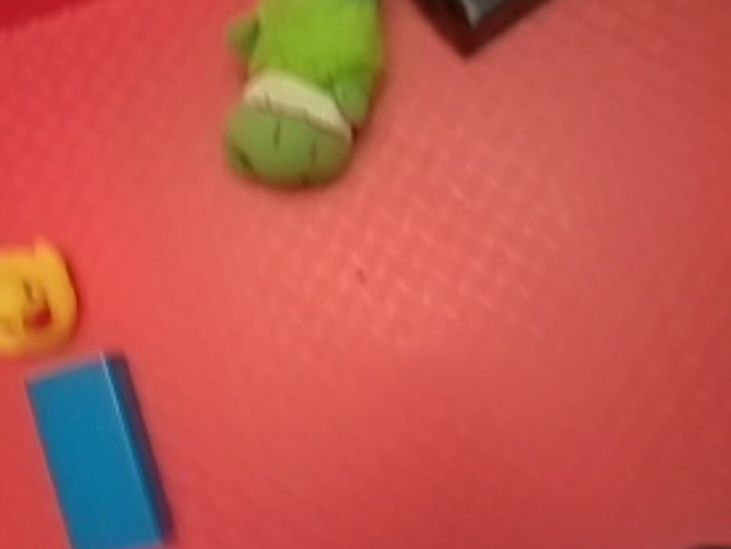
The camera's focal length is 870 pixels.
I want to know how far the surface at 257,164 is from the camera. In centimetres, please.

About 25.3 cm

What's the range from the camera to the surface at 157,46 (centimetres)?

About 28.3 cm

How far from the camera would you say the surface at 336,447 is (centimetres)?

About 27.0 cm

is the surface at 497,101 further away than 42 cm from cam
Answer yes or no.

No

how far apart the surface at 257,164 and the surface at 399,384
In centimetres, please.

About 8.0 cm

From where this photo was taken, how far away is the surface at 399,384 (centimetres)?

About 27.1 cm

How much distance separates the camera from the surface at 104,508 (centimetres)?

About 25.9 cm

